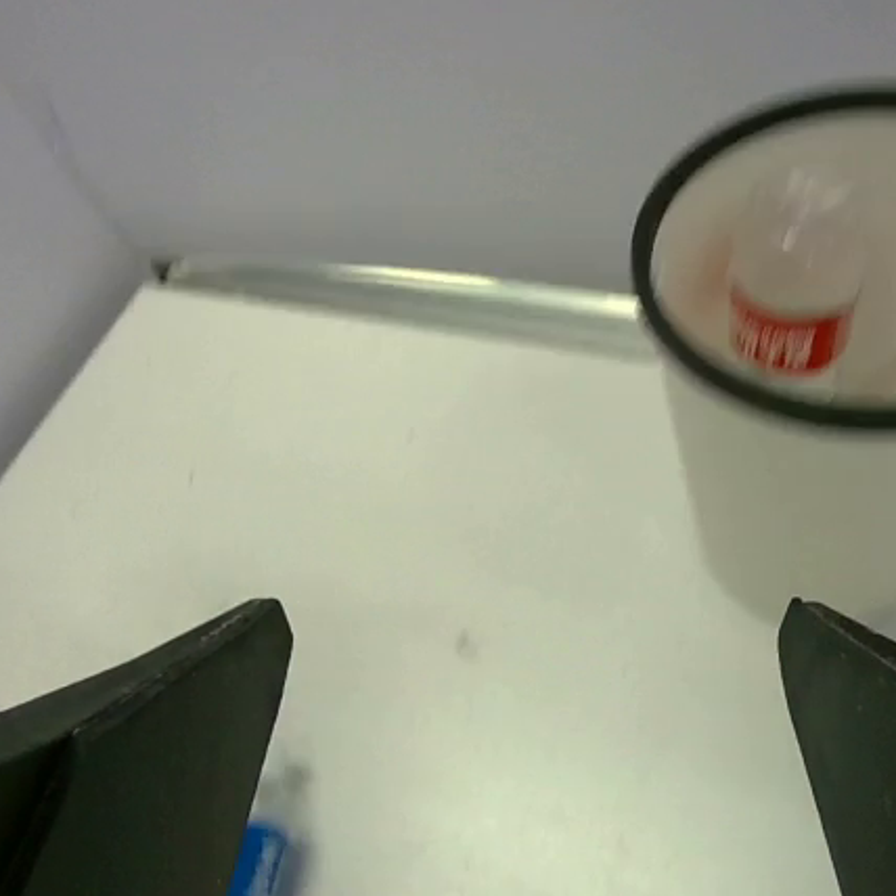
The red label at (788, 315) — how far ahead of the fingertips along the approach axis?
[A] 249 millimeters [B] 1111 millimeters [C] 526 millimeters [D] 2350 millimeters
A
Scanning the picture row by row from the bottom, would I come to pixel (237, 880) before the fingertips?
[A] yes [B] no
A
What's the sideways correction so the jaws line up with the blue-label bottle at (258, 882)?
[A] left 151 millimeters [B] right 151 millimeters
A
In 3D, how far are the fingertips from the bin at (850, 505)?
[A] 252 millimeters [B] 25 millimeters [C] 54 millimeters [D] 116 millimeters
A
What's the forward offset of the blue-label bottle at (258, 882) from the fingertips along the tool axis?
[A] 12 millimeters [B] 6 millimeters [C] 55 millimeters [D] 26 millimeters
C
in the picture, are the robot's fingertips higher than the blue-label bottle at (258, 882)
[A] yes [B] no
A
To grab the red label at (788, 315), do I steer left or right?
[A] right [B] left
A
